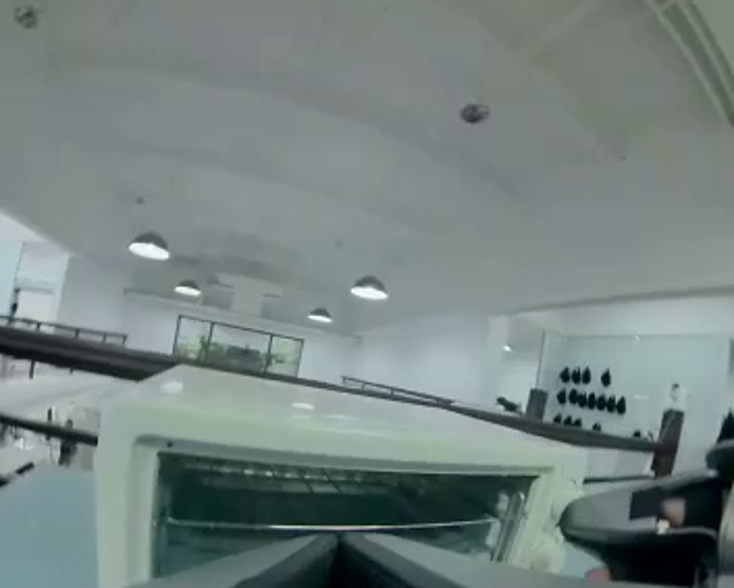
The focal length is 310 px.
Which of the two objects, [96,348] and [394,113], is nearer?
[96,348]

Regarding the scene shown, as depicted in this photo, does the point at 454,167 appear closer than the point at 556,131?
No

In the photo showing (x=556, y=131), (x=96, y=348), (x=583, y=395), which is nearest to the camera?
(x=96, y=348)

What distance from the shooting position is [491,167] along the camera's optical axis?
327.2 cm

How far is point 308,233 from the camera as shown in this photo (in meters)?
4.557

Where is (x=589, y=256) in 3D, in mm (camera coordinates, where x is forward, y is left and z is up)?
(2773, -2089, 443)

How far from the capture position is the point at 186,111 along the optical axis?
106.42 inches

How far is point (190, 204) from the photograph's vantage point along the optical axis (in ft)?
12.818

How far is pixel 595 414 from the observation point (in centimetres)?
364.2

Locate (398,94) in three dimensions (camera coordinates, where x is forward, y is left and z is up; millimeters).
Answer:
(2666, -289, 1739)

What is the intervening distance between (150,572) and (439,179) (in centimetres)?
383.1

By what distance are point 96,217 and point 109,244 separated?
654mm

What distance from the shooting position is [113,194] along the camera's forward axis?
133.91 inches

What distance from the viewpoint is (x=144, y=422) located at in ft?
0.365

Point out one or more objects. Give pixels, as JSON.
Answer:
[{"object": "wire rack", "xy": [221, 522]}]

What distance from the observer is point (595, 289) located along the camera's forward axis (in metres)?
2.652

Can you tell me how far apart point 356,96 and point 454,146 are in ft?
3.422

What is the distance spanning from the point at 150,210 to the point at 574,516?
5.048m
